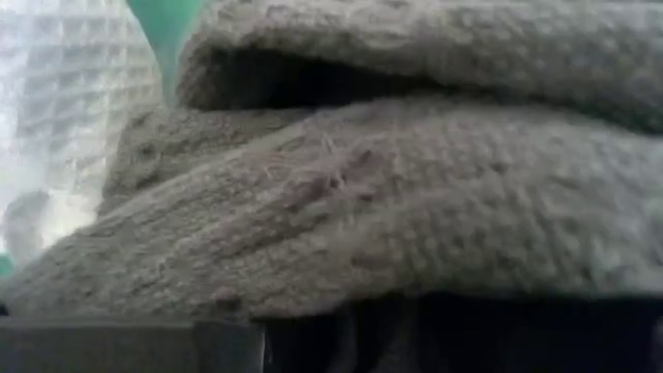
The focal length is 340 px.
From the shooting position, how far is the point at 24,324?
35mm

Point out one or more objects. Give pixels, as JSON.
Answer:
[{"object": "dark grey towel", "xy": [415, 187]}, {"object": "bunched cloth", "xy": [341, 178]}]

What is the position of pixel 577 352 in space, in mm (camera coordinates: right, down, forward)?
(35, 24, 47)

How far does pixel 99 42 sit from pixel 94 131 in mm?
36

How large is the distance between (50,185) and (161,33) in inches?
3.10

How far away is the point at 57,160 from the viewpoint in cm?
13.8

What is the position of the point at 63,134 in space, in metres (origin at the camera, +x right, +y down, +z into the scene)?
(-0.109, -0.021, 0.137)

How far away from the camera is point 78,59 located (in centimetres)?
13.5

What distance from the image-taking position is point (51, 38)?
0.430ft

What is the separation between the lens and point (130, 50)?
5.52 inches

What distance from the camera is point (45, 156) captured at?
137 millimetres

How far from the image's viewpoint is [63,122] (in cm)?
13.6

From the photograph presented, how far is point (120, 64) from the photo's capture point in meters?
0.139
